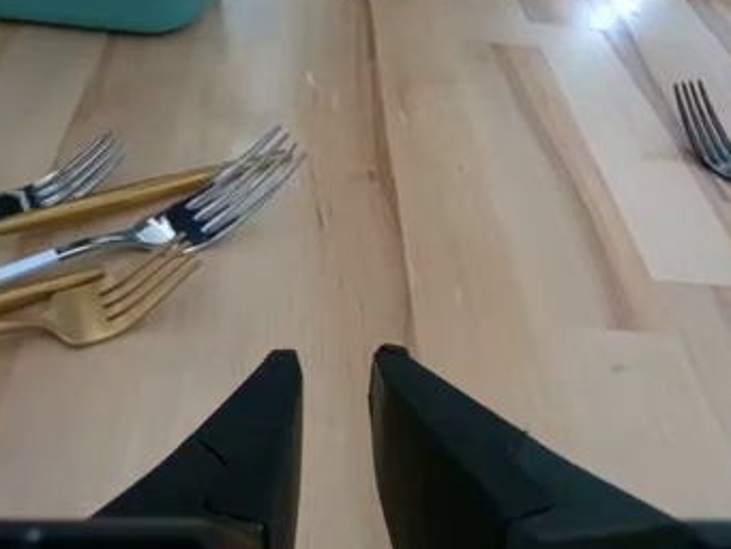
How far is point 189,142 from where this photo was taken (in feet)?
0.941

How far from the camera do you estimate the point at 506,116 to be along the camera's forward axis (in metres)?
0.339

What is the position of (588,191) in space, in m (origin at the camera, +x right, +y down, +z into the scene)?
(0.092, -0.035, 0.305)

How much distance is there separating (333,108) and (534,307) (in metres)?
0.134

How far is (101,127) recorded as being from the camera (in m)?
0.285

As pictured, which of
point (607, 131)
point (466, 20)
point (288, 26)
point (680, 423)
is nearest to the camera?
point (680, 423)

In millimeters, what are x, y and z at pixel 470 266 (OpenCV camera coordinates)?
(37, -3, 262)

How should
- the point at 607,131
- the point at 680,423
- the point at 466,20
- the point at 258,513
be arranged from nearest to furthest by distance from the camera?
the point at 258,513
the point at 680,423
the point at 607,131
the point at 466,20

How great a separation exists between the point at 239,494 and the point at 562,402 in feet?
0.592

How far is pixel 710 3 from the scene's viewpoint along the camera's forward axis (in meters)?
0.471

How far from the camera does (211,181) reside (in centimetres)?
26.6

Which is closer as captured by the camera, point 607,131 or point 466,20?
point 607,131

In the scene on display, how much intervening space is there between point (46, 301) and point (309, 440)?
97mm

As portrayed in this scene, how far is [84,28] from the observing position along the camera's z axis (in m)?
0.338

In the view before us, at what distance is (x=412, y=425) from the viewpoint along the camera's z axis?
0.085 metres

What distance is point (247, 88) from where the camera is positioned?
322mm

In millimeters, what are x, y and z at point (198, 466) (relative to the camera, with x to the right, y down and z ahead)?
(-16, 18, 66)

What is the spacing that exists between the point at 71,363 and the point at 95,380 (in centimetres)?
1.0

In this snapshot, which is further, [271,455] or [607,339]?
[607,339]

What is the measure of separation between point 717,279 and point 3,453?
10.03 inches

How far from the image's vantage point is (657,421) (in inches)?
8.95

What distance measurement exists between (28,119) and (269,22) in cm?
14.6

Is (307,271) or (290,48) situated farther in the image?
(290,48)
